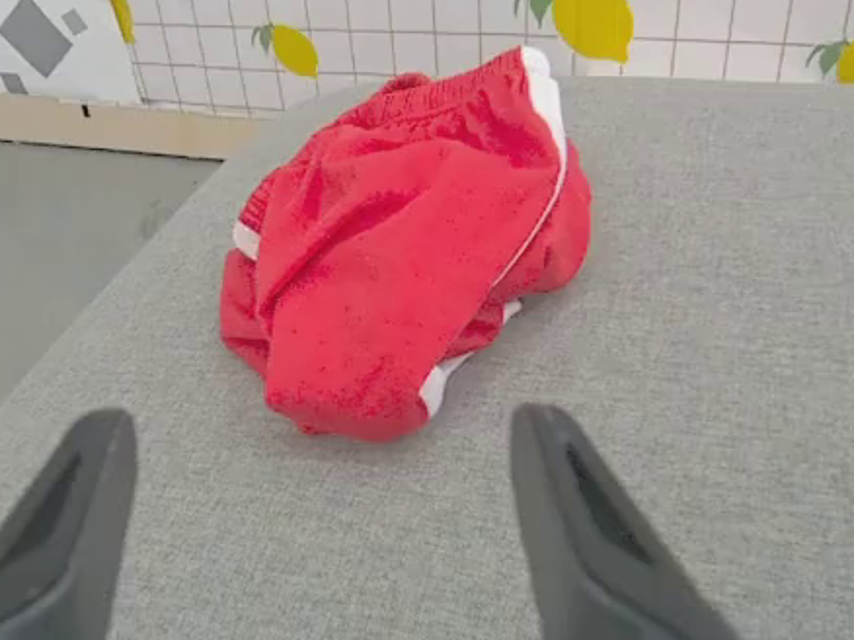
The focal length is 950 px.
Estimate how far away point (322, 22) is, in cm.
108.4
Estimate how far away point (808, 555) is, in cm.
24.9
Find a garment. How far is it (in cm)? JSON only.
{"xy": [396, 260], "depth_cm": 29.7}
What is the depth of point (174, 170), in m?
1.28
